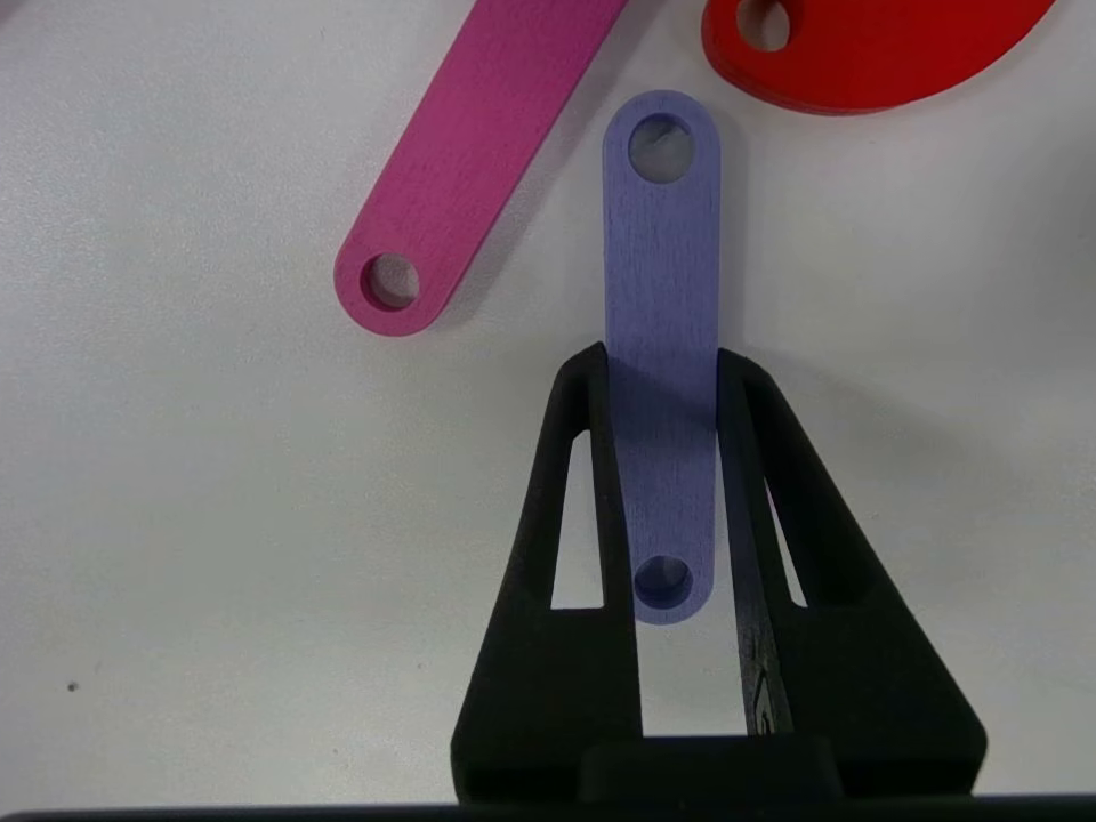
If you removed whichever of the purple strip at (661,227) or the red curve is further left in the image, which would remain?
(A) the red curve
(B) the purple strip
(A)
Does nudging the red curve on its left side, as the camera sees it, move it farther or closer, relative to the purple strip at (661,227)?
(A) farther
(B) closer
(A)
